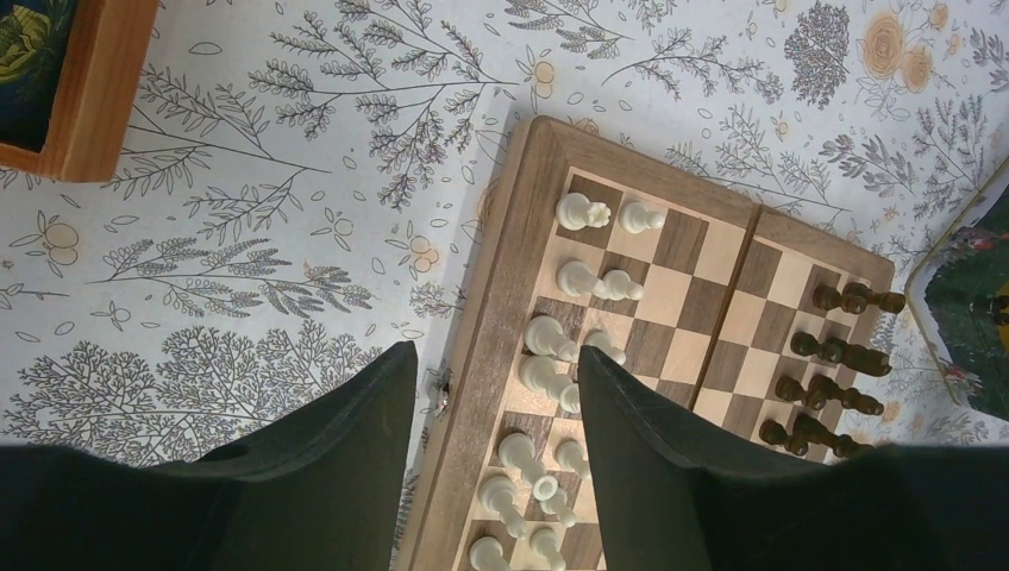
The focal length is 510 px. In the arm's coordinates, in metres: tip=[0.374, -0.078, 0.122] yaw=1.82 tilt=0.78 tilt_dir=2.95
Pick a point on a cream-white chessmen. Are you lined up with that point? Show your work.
Cream-white chessmen: pixel (583, 213)
Spot straight below the gripper: (413, 289)
Offset right in the picture: about 0.070 m
Offset up in the picture: about 0.038 m
Picture right, in the arm's axes = (cos(yaw), sin(yaw)) = (cos(1.82), sin(1.82)) = (-0.247, 0.969)
Picture up, in the arm's axes = (-sin(yaw), cos(yaw)) = (-0.969, -0.247)
Move = offset right * picture right + offset up * picture up = 0.070 * (-0.247, 0.969) + 0.038 * (-0.969, -0.247) = (-0.054, 0.058) m
Goal = tip + move = (0.374, -0.078) + (-0.054, 0.058) = (0.320, -0.020) m
Distance to move = sqrt((-0.054)^2 + 0.058^2) = 0.079 m
Lined up (within 0.02 m)? 0.079 >= 0.02, so no
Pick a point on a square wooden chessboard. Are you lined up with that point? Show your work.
Square wooden chessboard: pixel (729, 268)
Spot straight below the gripper: (413, 289)
Offset right in the picture: about 0.177 m
Offset up in the picture: about 0.006 m
Picture right, in the arm's axes = (cos(yaw), sin(yaw)) = (cos(1.82), sin(1.82)) = (-0.247, 0.969)
Picture up, in the arm's axes = (-sin(yaw), cos(yaw)) = (-0.969, -0.247)
Move = offset right * picture right + offset up * picture up = 0.177 * (-0.247, 0.969) + 0.006 * (-0.969, -0.247) = (-0.050, 0.170) m
Goal = tip + move = (0.374, -0.078) + (-0.050, 0.170) = (0.324, 0.092) m
Distance to move = sqrt((-0.050)^2 + 0.170^2) = 0.177 m
Lined up (within 0.02 m)? 0.177 >= 0.02, so no
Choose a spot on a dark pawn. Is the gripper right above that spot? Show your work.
Dark pawn: pixel (779, 434)
Spot straight below the gripper: (413, 289)
Offset right in the picture: about 0.227 m
Offset up in the picture: about -0.105 m
Picture right, in the arm's axes = (cos(yaw), sin(yaw)) = (cos(1.82), sin(1.82)) = (-0.247, 0.969)
Picture up, in the arm's axes = (-sin(yaw), cos(yaw)) = (-0.969, -0.247)
Move = offset right * picture right + offset up * picture up = 0.227 * (-0.247, 0.969) + (-0.105) * (-0.969, -0.247) = (0.046, 0.246) m
Goal = tip + move = (0.374, -0.078) + (0.046, 0.246) = (0.420, 0.168) m
Distance to move = sqrt(0.046^2 + 0.246^2) = 0.250 m
Lined up (within 0.02 m)? 0.250 >= 0.02, so no
